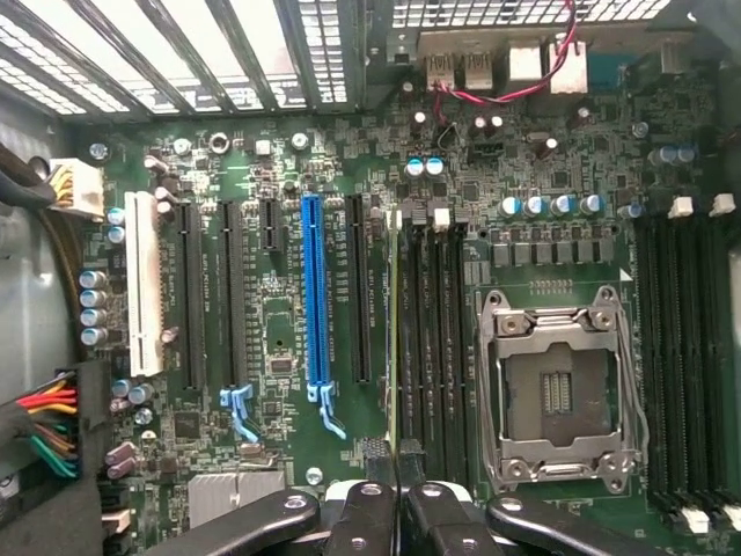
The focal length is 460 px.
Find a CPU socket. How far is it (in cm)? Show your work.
Position in the image: (559, 400)
Opposite edges: (557, 309), (562, 480)
Apparent size = √((562 − 557)² + (480 − 309)²) = 171 px
True size ≈ 8.3 cm
Distance = focal length × true size ÷ apparent size = 460 × 8.3 ÷ 171 = 22.3 cm
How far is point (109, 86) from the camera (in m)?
0.190
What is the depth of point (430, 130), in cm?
22.8
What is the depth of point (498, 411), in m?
0.223
